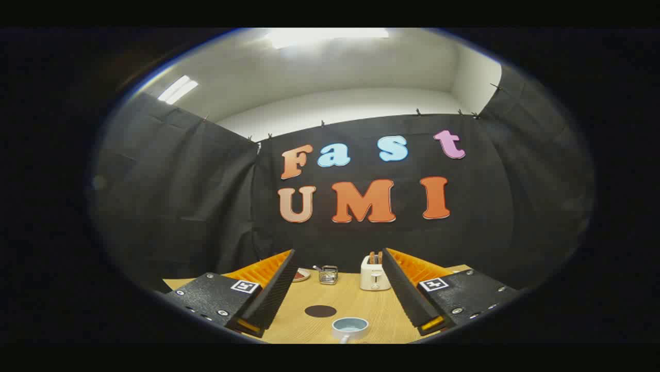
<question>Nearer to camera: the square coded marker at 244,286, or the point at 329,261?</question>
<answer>square coded marker at 244,286</answer>
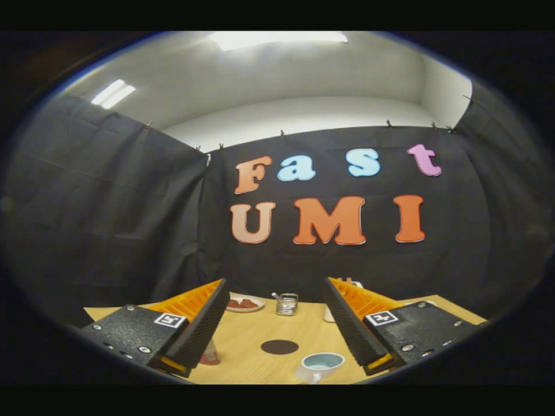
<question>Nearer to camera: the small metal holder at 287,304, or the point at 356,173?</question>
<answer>small metal holder at 287,304</answer>
